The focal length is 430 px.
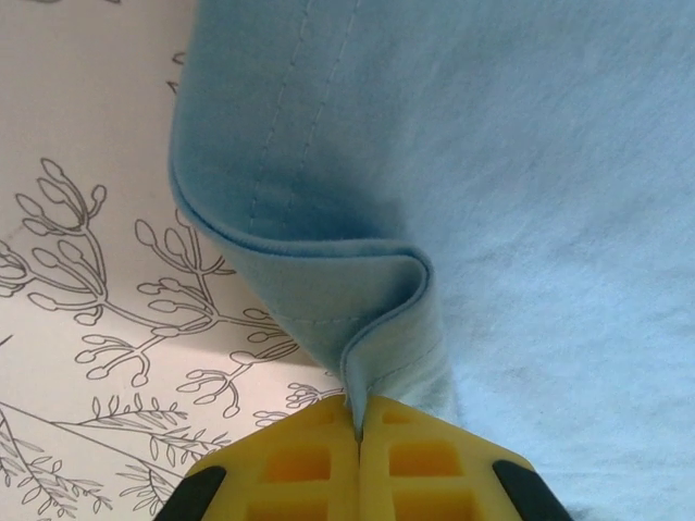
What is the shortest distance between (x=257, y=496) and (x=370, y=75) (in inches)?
2.60

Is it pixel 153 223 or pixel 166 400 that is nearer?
pixel 153 223

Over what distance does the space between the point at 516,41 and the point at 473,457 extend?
67 mm

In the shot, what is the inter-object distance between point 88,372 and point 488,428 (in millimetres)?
105

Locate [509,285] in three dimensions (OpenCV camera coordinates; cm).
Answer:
(3.6, 0.6, 9.3)

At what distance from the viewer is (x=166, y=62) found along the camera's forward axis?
6.7 cm

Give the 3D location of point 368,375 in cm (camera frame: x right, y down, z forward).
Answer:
(0.4, 2.4, 8.8)

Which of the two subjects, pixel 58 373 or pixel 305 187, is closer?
pixel 305 187

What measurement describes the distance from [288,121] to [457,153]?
0.031 meters

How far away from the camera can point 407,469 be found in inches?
2.80

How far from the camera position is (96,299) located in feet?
0.292

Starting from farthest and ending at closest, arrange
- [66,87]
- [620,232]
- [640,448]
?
[640,448]
[620,232]
[66,87]

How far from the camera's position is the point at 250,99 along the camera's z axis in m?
0.070

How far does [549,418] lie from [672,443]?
0.046 m

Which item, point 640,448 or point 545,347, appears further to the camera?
point 640,448

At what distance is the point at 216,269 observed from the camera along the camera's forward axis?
0.286 feet

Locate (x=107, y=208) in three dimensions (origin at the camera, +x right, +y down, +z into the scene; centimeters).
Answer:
(-4.5, -1.0, 7.9)

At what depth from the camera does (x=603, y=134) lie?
0.079m

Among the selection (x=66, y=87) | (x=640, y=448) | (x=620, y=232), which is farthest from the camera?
(x=640, y=448)

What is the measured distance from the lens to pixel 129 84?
6.8 centimetres

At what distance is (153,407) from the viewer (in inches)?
4.20

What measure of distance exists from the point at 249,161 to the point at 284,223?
0.013 m

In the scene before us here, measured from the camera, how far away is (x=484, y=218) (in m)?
0.085
